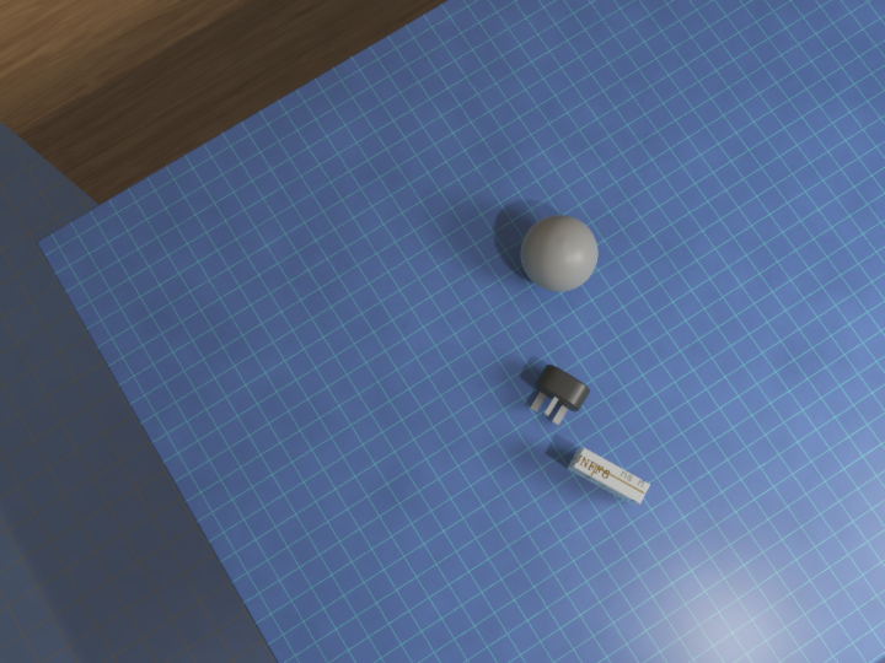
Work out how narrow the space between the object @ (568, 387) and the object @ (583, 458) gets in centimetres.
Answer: About 2.7 cm
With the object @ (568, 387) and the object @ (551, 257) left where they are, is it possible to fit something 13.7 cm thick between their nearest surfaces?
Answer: No
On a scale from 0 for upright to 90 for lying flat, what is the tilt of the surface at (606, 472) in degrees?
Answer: About 90 degrees
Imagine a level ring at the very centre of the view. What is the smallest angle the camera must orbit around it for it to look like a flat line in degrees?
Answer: About 80 degrees
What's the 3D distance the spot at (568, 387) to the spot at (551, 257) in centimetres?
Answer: About 11.1 cm
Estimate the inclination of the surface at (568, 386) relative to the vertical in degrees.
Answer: About 89 degrees
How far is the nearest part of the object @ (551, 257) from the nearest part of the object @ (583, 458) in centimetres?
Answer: About 13.6 cm
